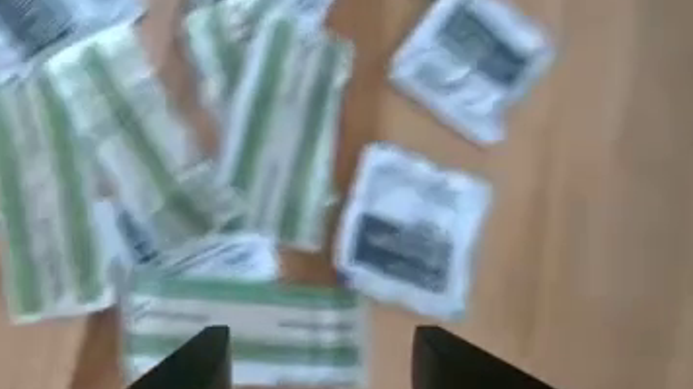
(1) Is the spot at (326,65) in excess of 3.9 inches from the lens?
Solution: yes
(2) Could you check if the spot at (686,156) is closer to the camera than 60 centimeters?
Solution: yes
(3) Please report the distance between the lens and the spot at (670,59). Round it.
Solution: 29 centimeters
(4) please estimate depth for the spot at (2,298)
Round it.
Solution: 19 centimeters
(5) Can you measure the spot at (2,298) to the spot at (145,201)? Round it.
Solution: 6 centimeters
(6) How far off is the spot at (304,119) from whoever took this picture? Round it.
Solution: 23 centimeters
